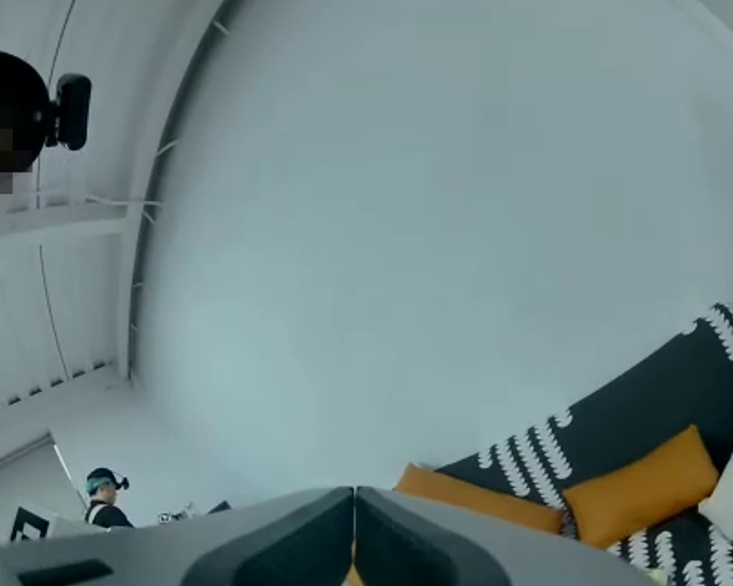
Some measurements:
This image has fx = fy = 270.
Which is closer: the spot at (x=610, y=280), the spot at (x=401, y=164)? spot at (x=610, y=280)
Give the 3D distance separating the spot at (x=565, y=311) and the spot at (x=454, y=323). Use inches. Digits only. 11.3
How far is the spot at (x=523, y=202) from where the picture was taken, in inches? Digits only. 24.6
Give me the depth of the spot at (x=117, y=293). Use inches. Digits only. 77.0
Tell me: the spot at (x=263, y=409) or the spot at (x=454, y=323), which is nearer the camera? spot at (x=454, y=323)
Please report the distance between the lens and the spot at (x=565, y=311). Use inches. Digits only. 23.3
